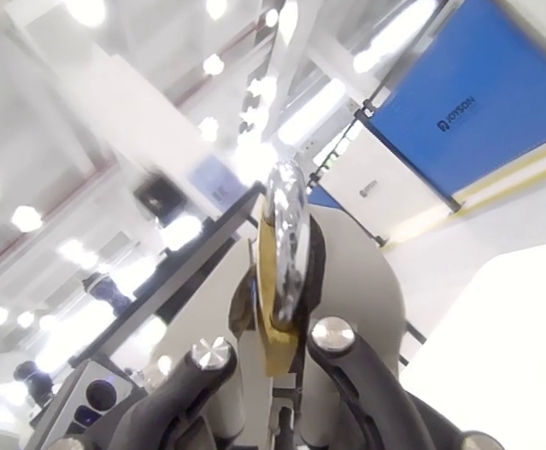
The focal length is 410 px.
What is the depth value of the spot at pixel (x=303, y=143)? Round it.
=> 696 cm.
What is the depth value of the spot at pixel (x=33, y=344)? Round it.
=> 689 cm.
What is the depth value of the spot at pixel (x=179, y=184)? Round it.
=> 320 cm.
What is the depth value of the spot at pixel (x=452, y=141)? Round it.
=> 293 cm.
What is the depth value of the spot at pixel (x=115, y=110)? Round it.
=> 317 cm.
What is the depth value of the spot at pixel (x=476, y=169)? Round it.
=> 296 cm.
